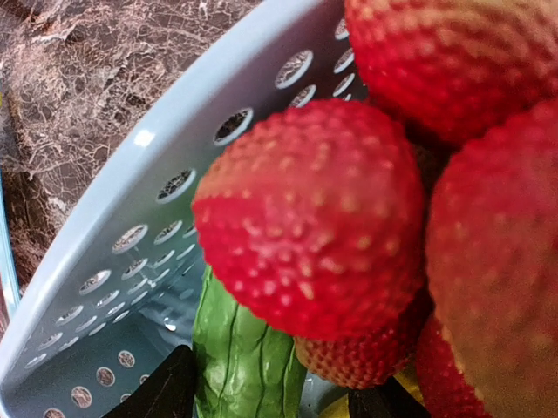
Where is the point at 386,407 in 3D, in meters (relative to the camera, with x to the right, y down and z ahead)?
(0.028, 0.048, 0.058)

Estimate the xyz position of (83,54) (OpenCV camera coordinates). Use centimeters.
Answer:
(-10.7, -8.9, 13.2)

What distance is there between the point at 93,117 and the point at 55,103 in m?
0.036

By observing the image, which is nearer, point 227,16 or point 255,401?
point 255,401

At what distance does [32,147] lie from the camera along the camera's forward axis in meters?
0.138

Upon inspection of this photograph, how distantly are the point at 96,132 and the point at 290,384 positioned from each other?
5.59 inches

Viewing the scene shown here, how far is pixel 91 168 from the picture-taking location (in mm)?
133

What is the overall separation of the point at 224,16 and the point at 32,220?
157mm

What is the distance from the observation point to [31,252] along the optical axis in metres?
0.141

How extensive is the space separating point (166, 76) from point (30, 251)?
133mm

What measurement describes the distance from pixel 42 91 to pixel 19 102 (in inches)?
0.99

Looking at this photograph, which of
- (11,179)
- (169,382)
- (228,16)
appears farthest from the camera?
(11,179)

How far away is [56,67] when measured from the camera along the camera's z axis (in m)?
0.134

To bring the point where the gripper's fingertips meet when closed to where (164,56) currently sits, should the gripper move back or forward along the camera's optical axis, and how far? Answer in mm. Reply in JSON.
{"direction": "forward", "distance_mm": 32}

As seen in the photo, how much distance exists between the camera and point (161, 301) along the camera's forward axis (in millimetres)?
126

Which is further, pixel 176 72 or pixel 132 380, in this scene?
pixel 176 72

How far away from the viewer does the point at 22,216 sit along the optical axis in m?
0.141

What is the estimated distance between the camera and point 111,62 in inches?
5.09

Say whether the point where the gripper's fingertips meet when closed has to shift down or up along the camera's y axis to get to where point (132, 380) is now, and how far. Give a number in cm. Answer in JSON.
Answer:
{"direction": "down", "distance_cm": 1.8}

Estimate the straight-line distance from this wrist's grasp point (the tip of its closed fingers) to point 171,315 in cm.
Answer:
5.5

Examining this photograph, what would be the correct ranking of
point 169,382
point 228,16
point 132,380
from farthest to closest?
point 228,16
point 132,380
point 169,382

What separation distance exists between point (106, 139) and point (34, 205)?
0.223 ft

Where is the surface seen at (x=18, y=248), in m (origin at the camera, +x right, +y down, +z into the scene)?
(-0.162, 0.025, 0.143)

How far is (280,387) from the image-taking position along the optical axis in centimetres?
7.6

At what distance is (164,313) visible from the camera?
12.4cm

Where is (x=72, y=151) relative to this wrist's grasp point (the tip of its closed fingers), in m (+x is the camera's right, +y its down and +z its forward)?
(-0.106, -0.083, 0.040)
